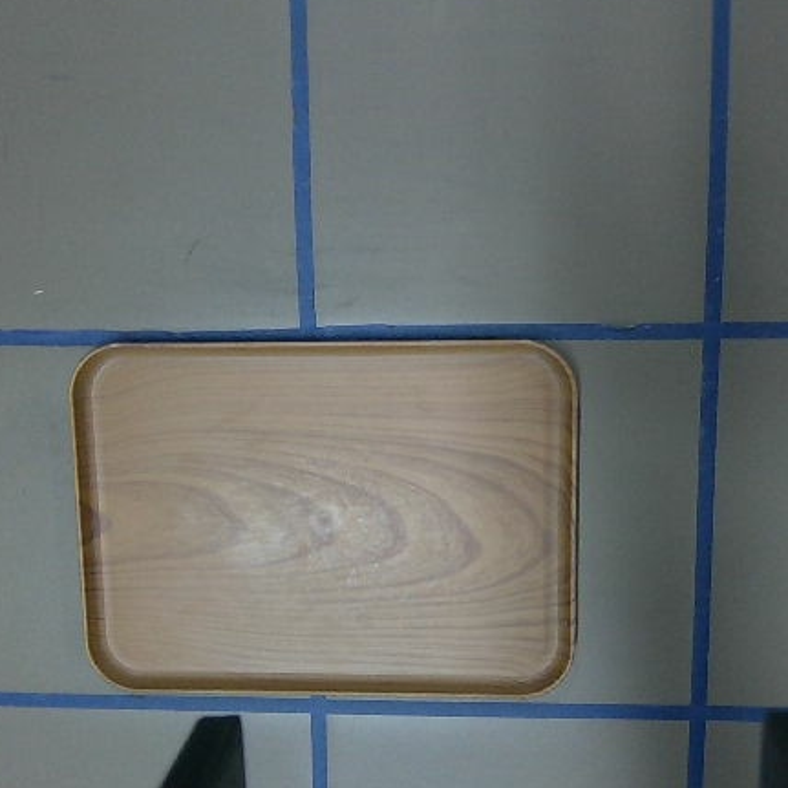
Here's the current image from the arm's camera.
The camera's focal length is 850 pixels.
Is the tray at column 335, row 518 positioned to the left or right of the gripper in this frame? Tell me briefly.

Hmm, left.

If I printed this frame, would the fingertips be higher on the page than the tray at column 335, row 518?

No.

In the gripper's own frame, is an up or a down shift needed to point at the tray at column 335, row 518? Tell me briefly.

Go down.

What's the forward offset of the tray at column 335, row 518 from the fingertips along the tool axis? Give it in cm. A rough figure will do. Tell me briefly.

37cm along the approach axis.

